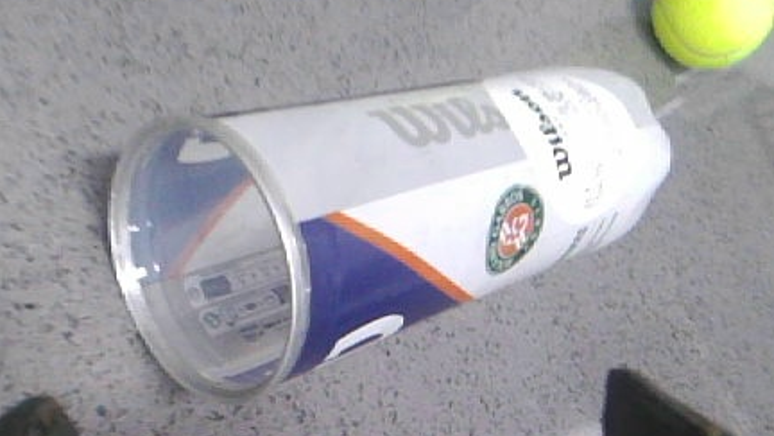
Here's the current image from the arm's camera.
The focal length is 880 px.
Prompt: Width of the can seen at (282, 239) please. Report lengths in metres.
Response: 0.066 metres

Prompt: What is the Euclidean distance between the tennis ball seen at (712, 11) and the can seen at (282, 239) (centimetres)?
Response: 38.4 centimetres

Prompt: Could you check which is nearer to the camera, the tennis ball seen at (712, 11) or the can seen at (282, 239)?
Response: the can

